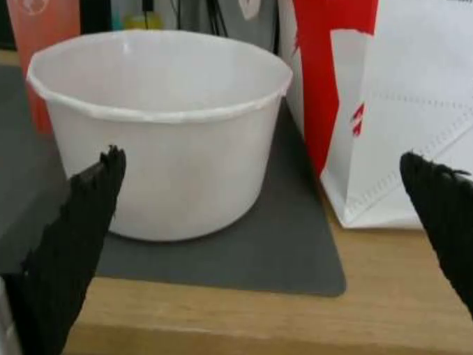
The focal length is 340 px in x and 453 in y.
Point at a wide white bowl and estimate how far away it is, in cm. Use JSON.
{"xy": [160, 127], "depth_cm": 22.0}
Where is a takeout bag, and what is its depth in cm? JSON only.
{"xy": [432, 51], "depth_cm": 26.0}
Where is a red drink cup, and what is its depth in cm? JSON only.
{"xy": [38, 1], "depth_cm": 34.6}
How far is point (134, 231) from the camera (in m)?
0.259
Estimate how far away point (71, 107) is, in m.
0.220
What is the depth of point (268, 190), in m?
0.342
